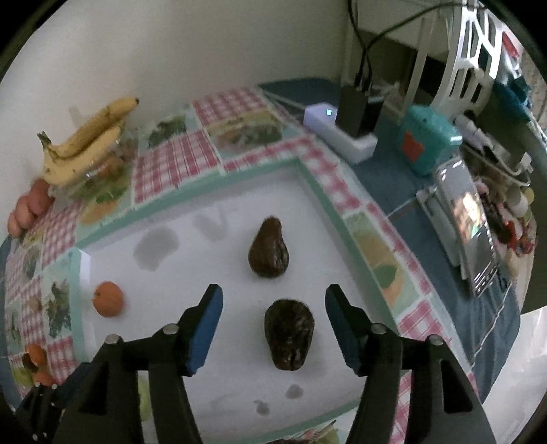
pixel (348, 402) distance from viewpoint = 5 inches.
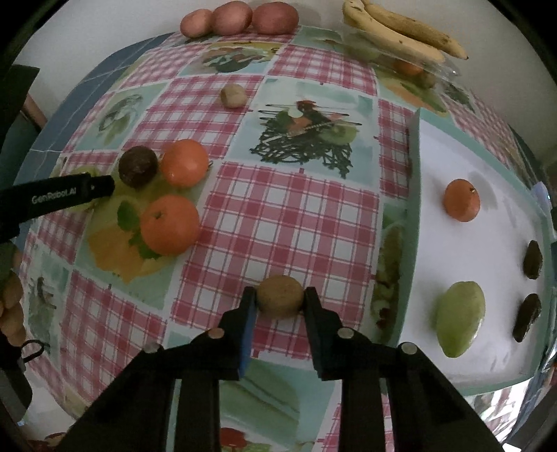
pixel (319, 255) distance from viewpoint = 5 inches.
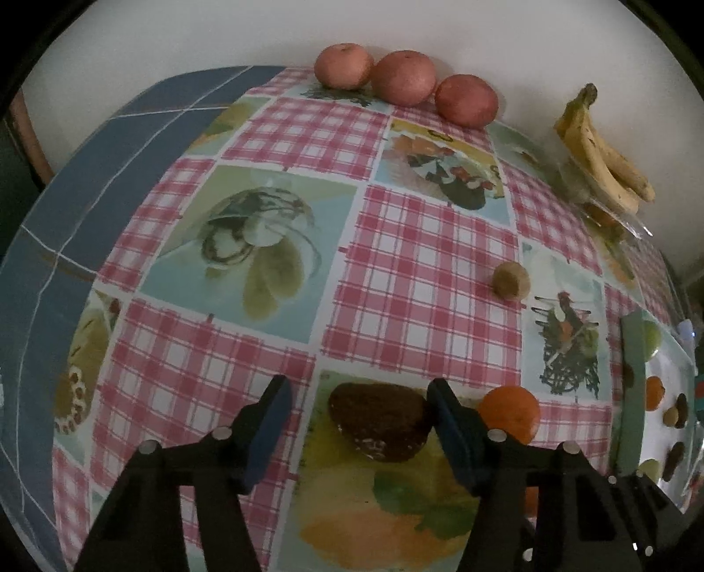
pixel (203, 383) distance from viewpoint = 5 inches.
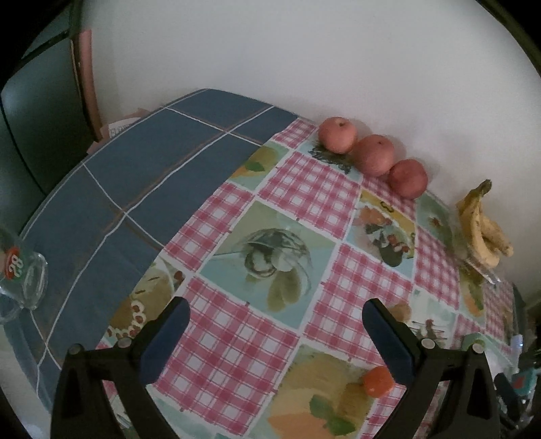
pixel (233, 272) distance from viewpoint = 8 inches.
